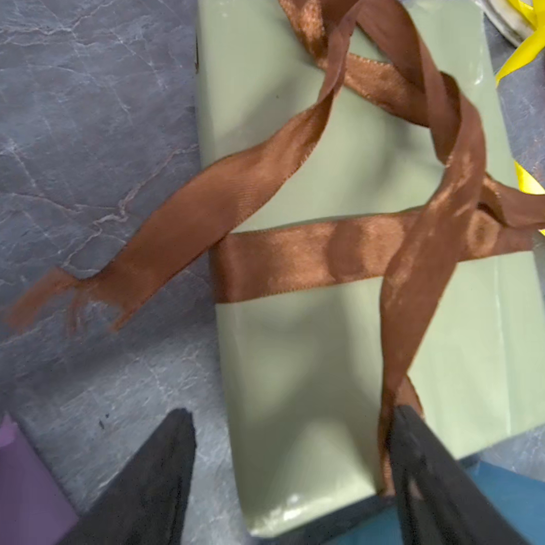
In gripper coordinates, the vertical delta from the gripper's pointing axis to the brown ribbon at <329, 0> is 0.102 metres up.
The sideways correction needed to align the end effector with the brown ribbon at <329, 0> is 0.017 metres to the right.
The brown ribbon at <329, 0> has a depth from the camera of 0.127 metres.
